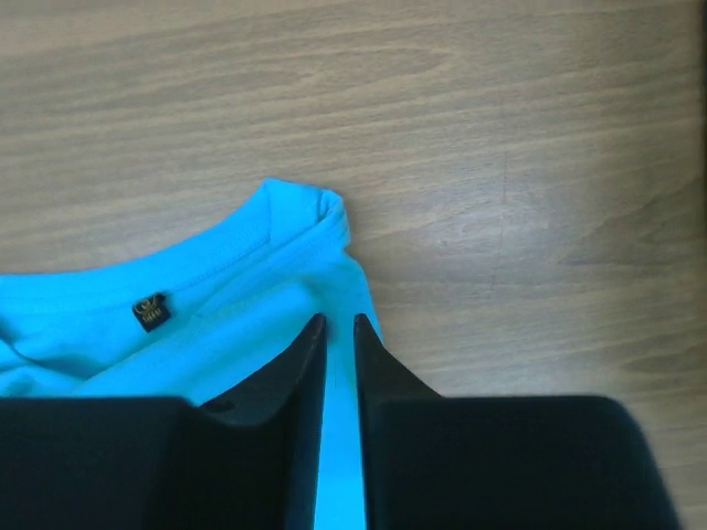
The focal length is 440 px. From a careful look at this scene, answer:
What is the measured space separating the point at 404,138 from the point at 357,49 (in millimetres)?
49

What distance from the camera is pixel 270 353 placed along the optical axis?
0.202 metres

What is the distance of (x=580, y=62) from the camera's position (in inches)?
8.15

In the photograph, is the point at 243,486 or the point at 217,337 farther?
the point at 217,337

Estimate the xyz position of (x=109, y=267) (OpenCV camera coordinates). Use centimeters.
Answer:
(-12.6, 0.0, 22.0)

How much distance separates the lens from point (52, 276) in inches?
8.70

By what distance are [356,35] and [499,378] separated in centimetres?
18.5

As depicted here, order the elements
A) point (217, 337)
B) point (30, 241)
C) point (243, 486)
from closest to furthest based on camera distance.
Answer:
point (243, 486), point (217, 337), point (30, 241)

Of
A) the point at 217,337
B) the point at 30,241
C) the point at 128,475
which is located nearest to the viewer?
the point at 128,475

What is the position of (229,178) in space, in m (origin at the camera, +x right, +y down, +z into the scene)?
(-0.064, -0.045, 0.217)

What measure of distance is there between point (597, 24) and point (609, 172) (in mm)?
71

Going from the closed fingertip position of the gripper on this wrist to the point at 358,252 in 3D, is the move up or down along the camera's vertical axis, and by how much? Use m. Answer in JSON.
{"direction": "up", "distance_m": 0.027}

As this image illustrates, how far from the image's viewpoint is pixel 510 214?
214mm

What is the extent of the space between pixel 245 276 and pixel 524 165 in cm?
14.7

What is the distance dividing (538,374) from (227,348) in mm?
155

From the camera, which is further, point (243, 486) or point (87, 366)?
point (87, 366)

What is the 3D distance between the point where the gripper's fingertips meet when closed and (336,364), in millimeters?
62

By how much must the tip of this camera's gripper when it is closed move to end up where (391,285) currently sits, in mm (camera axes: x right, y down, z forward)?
(24, -11, 69)

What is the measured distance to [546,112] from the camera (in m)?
0.209

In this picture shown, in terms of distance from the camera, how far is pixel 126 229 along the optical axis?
0.220 meters

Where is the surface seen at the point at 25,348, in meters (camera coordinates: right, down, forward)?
(-0.170, 0.042, 0.220)

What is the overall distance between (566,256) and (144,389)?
21.5 cm

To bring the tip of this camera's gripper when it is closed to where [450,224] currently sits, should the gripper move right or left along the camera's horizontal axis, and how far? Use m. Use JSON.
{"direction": "right", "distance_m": 0.052}

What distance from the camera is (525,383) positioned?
221 millimetres

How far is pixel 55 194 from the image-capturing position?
22.0 centimetres

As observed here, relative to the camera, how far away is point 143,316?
8.46 inches
